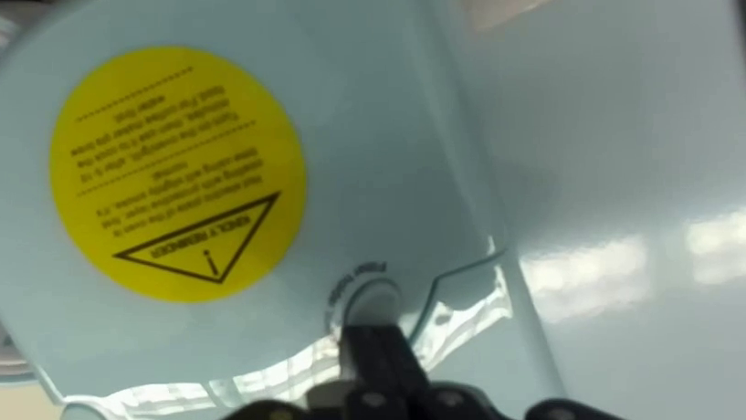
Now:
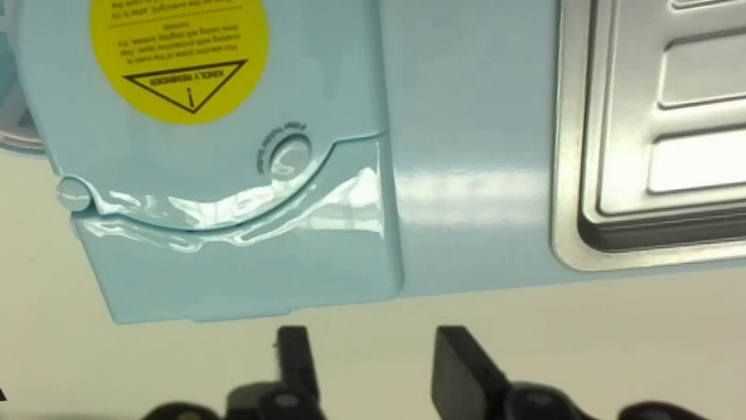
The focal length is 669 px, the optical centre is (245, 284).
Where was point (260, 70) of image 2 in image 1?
[301, 202]
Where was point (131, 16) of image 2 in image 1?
[106, 173]
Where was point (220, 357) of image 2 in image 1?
out of view
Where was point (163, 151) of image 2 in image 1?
[190, 343]
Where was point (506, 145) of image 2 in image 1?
[705, 224]
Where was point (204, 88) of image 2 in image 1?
[228, 245]
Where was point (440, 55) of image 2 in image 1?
[567, 117]
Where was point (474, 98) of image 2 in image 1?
[636, 166]
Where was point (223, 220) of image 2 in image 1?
hidden
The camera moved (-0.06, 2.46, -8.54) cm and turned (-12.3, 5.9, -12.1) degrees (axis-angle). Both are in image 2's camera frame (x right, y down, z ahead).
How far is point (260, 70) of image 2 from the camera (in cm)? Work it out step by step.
Match in image 1: (301, 202)
Lens distortion: small
Corrected for the turn = (301, 202) rotated by (12.3, -5.9, 12.1) degrees = (266, 59)
Disparity in y = 59 − 70 = -11 px
Pixels from centre = 59 − 284 = -225 px
Depth = (focal length × move down − pixels from centre × move ahead) ÷ disparity = (669 × 2.46 − (-225) × (-8.54)) ÷ (-11) = (1645.74 − 1921.5) ÷ (-11) = -275.76 ÷ (-11) = 25.1 cm
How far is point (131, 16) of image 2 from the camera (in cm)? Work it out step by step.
Match in image 1: (106, 173)
Lens distortion: small
Corrected for the turn = (106, 173) rotated by (12.3, -5.9, 12.1) degrees = (66, -25)
Disparity in x = 66 − 131 = -65 px
Pixels from centre = 66 − 245 = -179 px
Depth = (focal length × move right − pixels from centre × move ahead) ÷ disparity = (669 × (-0.06) − (-179) × (-8.54)) ÷ (-65) = (-40.14 − 1528.66) ÷ (-65) = -1568.8 ÷ (-65) = 24.1 cm
